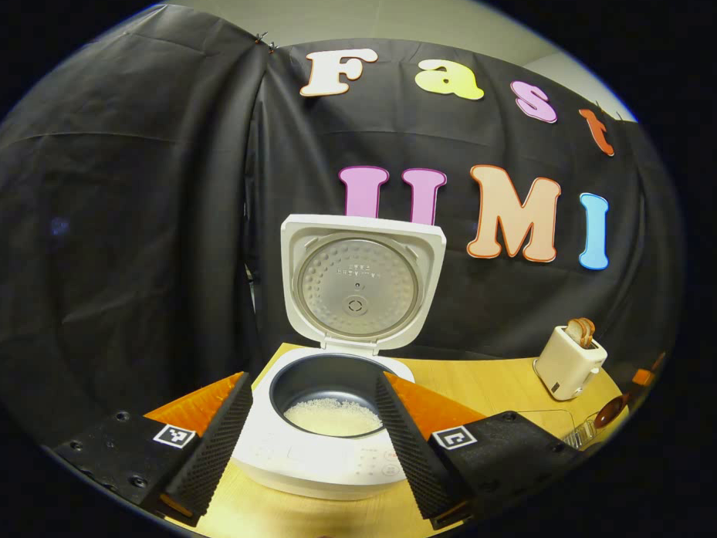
Which object, the white rice cooker at pixel (318,458) or the spot at pixel (288,133), has more distance to the camera? Reply in plain English.
The spot at pixel (288,133) is farther.
I want to know how far the spot at pixel (147,181) is from the camera. (Unit: inches) Reply in plain English.
It's roughly 13.3 inches from the lens.
which of the dark inner pot at pixel (326,382) and the spot at pixel (438,411) does the camera see from farther away
Reply in plain English.
the dark inner pot at pixel (326,382)
How far does the spot at pixel (398,199) lie from the point of view of this shot, in inches? Reply in plain English.
That's 26.2 inches.
